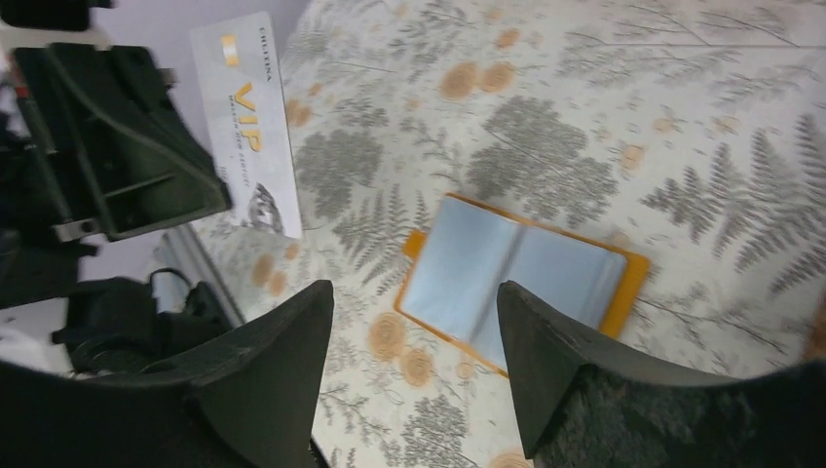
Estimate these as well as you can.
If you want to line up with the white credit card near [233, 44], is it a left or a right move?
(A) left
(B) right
A
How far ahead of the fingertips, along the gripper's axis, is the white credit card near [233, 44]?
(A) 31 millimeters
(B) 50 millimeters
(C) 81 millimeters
C
